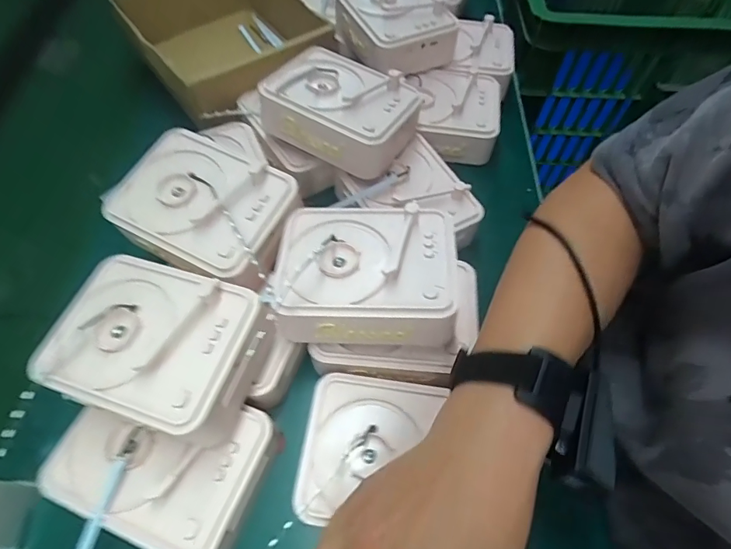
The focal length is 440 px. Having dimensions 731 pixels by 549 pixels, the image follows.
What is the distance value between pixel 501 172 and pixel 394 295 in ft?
0.806

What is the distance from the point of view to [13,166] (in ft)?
1.539

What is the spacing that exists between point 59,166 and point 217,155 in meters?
0.240

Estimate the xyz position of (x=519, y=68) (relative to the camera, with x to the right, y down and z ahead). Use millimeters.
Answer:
(186, -249, 528)

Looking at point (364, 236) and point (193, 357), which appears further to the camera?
point (364, 236)

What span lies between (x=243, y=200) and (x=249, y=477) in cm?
19.3

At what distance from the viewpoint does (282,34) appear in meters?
0.575

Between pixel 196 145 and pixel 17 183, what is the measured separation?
0.250m

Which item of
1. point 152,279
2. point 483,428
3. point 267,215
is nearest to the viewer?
point 483,428

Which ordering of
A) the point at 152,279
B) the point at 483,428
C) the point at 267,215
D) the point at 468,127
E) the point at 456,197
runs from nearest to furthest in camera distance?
the point at 483,428 → the point at 152,279 → the point at 267,215 → the point at 456,197 → the point at 468,127

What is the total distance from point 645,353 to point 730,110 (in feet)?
0.534

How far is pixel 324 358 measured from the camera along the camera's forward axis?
323 millimetres

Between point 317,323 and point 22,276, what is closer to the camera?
point 317,323

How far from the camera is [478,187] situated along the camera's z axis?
0.448 metres

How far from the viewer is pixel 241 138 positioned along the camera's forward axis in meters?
0.430

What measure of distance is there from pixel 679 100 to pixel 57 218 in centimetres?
54.2

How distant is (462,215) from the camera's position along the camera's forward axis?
15.32 inches

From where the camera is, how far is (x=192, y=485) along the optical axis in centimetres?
27.7

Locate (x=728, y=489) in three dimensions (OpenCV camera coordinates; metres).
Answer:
(0.169, 0.100, 0.204)

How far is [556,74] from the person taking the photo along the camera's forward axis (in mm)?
517

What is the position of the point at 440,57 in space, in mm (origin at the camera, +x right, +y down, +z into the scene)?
(80, -233, 472)

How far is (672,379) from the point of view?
0.261 m
